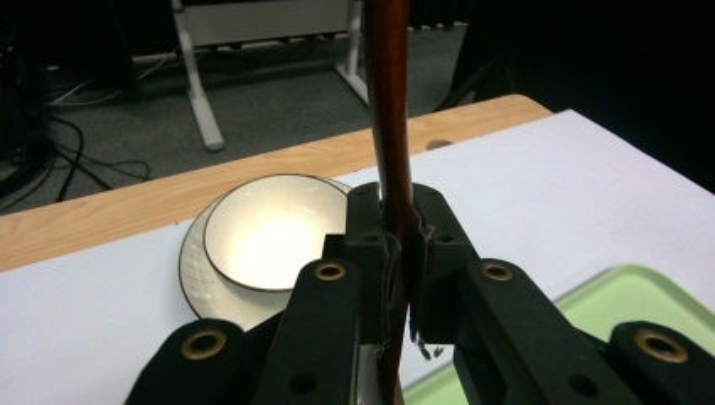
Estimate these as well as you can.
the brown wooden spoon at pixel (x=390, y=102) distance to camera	7.1 cm
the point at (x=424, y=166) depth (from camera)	45.2 cm
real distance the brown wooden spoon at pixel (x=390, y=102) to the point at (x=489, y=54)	158.6 cm
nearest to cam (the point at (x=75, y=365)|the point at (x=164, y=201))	the point at (x=75, y=365)
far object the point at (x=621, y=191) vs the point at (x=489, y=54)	the point at (x=489, y=54)
